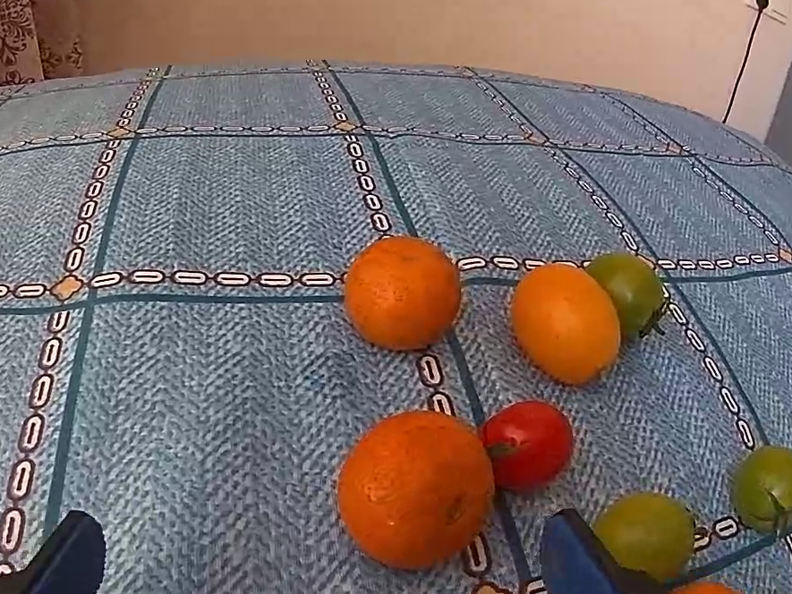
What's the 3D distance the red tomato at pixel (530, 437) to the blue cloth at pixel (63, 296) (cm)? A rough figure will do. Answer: I'd say 16 cm.
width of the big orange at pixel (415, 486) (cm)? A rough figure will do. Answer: Close to 4 cm.
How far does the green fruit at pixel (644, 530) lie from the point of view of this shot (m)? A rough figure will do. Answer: About 0.12 m.
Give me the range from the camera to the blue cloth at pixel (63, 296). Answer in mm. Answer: About 186 mm from the camera.
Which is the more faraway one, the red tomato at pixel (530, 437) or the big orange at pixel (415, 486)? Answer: The red tomato is farther.
